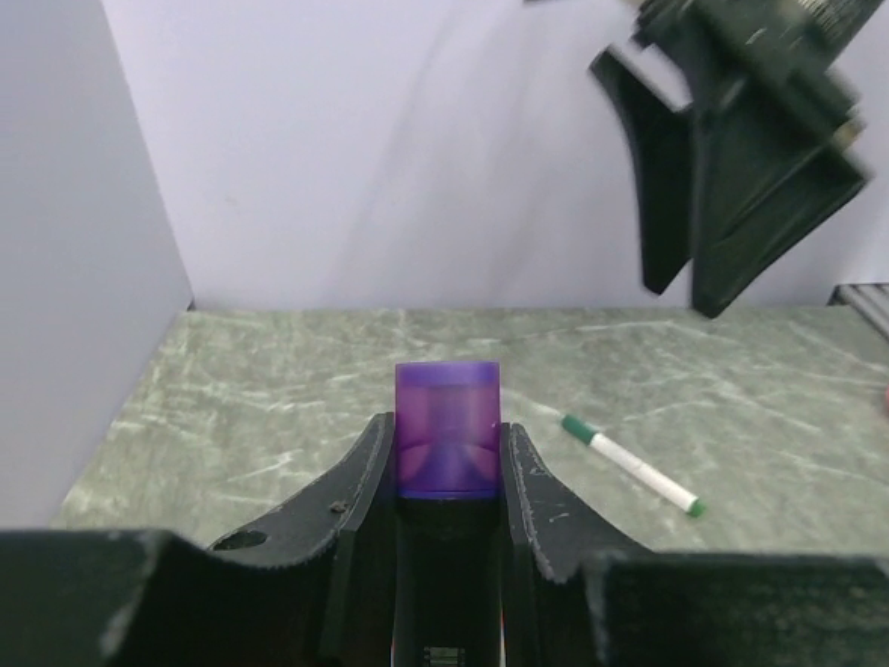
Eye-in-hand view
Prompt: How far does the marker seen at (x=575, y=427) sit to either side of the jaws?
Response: 0.077 m right

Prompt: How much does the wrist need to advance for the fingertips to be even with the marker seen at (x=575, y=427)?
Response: 0.175 m

